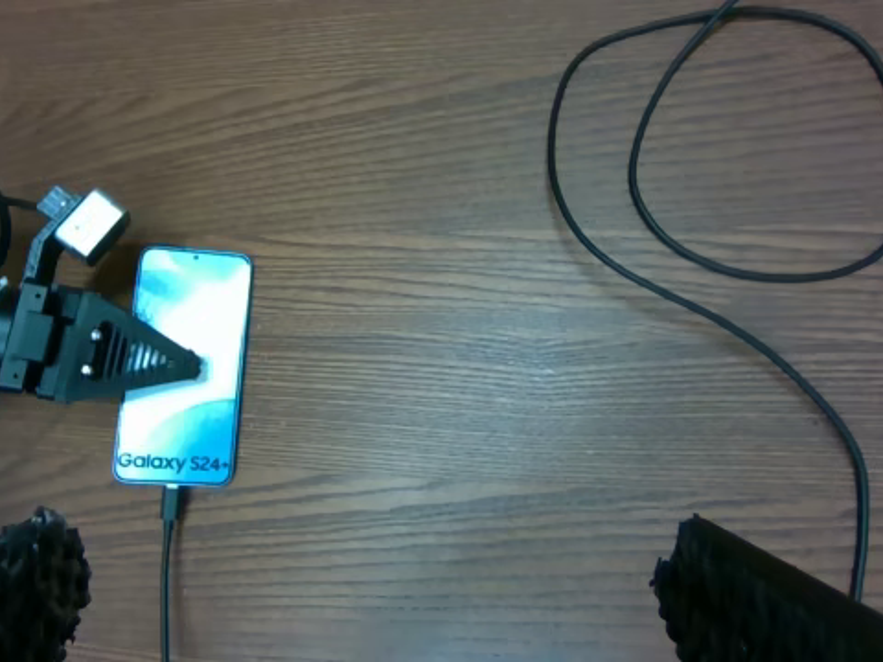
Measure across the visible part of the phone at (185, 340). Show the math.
Physical size ≈ 16.1 cm
Opposite edges: (171, 485), (195, 251)
Size in pixels = √((195 − 171)² + (485 − 251)²) = 235 px
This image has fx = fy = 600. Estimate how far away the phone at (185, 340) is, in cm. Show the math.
Distance = focal length × physical size ÷ size in pixels = 600 × 16.1 ÷ 235 = 41.1 cm
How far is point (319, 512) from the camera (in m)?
0.389
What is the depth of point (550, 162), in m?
0.405
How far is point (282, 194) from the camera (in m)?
0.437
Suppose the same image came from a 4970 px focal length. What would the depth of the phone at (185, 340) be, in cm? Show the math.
Distance = focal length × physical size ÷ size in pixels = 4970 × 16.1 ÷ 235 = 340.5 cm
